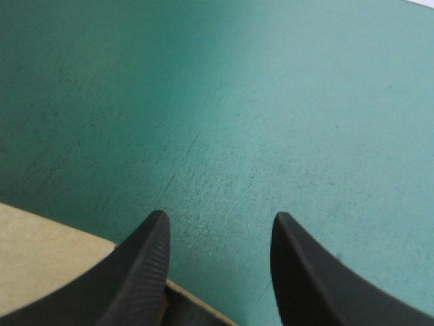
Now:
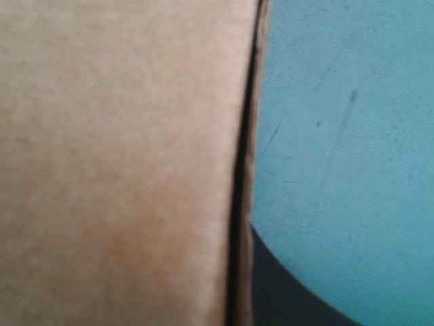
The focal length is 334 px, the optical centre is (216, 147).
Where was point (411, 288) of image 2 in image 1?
out of view
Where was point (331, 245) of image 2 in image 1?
out of view
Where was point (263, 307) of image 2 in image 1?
on the gripper
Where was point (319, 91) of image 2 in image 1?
hidden
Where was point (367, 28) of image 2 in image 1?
[347, 202]
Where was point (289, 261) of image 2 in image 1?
out of view
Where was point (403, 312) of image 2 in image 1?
out of view
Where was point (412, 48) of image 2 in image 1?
[384, 223]
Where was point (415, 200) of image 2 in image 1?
out of view
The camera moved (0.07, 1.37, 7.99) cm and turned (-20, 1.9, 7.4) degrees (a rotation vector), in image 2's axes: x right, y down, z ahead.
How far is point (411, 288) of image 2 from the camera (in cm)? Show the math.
Same point in image 1: out of view, so can't triangulate
Depth by eye ~ 29.1 cm
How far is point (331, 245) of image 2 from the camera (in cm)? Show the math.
Same point in image 1: out of view, so can't triangulate
Depth by eye ~ 29.0 cm
